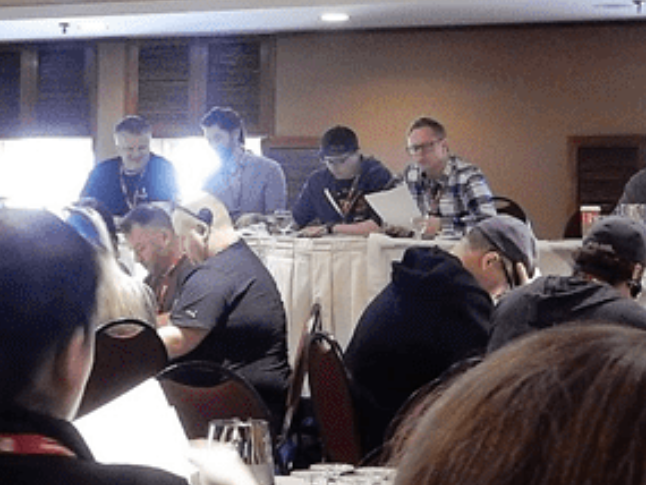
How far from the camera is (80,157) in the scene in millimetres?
13497

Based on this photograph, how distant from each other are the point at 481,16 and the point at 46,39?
11.5ft

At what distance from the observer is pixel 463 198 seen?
353 inches

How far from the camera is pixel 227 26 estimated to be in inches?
477

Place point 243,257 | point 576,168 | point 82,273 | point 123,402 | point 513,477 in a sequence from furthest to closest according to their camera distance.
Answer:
1. point 576,168
2. point 243,257
3. point 123,402
4. point 82,273
5. point 513,477

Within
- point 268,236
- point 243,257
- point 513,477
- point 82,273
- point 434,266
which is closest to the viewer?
point 513,477

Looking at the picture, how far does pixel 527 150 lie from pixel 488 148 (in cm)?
27

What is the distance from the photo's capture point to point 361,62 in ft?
40.7

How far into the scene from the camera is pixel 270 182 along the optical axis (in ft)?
33.5

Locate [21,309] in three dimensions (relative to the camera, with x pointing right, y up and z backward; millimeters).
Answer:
(-294, -65, -1752)

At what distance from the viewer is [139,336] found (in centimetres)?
484

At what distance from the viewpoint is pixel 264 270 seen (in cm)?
661

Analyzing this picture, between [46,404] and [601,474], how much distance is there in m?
0.93

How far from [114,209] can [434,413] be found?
953 centimetres

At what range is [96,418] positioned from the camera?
7.85 feet

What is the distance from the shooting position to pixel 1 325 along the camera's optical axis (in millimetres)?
1739

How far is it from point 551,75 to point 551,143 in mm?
450

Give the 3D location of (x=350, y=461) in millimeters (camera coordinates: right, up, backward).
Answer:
(80, -639, -5237)

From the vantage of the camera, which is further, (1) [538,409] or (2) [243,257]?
(2) [243,257]

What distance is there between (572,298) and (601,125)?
7.26 meters

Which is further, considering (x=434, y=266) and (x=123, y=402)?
(x=434, y=266)

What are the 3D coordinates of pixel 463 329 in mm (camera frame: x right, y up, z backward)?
(435, -270, -5568)

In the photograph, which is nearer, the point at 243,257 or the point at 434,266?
the point at 434,266
